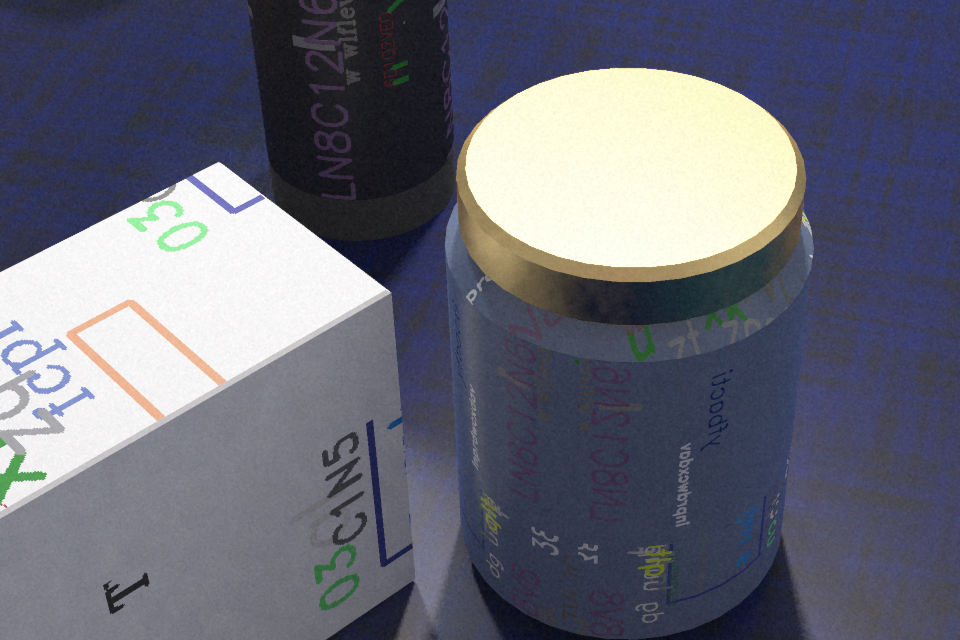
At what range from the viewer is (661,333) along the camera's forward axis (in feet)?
1.187

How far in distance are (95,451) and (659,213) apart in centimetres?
11.8

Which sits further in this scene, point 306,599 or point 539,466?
point 306,599

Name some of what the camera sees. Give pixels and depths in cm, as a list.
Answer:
- jar (626, 347): 36.2 cm

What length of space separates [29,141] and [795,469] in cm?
26.6

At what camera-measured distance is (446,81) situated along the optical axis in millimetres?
525

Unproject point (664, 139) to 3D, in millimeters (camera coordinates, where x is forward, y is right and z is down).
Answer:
(382, 38, -37)

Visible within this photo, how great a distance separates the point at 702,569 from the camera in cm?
40.7

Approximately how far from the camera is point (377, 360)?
0.388 metres

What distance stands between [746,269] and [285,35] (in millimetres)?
185

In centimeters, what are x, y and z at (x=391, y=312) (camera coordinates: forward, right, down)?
(38.4, -1.8, -0.2)

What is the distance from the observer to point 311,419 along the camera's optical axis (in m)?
0.383

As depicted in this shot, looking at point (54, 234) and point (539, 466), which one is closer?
point (539, 466)

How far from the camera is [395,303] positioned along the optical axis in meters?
0.516

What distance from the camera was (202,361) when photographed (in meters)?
0.365

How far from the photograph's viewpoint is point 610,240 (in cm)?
35.8

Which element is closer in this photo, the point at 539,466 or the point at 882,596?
the point at 539,466
